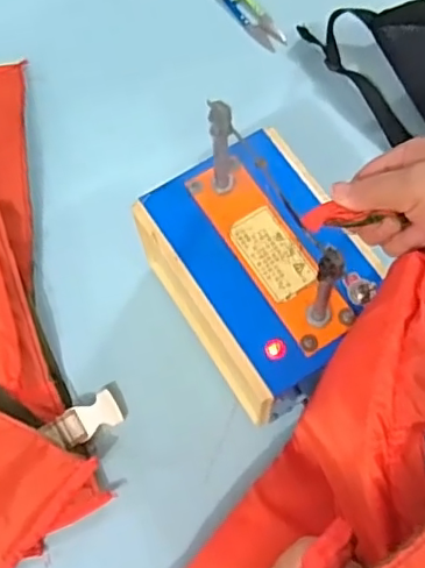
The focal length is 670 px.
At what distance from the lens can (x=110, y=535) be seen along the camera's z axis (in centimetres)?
52.0

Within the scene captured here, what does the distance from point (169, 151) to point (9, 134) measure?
0.495 feet

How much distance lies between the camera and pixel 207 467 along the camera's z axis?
21.15 inches

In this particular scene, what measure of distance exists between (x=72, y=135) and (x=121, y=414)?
274 millimetres

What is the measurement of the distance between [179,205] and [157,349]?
14.6cm

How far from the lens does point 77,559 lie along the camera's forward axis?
514 millimetres

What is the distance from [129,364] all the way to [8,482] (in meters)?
0.134

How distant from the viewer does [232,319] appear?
45.5cm

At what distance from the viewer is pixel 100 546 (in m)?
0.518

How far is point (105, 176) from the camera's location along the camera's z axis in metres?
0.635

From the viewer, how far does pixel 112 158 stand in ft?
2.106

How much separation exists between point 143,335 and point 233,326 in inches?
5.80

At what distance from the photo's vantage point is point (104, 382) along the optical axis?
1.846 feet

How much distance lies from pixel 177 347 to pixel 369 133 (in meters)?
0.271

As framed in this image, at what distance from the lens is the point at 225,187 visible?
0.481m

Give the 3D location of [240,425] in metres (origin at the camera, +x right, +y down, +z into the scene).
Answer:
(0.023, 0.115, 0.544)

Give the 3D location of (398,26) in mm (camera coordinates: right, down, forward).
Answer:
(180, -249, 636)

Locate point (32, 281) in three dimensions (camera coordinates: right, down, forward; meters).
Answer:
(-0.157, -0.003, 0.586)
